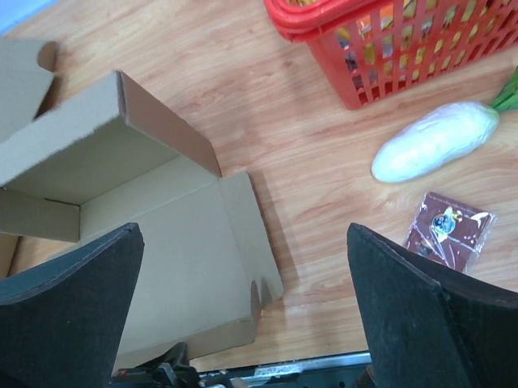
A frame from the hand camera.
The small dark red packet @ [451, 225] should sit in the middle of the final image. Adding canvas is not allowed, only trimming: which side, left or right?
left
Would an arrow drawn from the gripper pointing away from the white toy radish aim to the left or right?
left
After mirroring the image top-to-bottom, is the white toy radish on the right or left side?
right
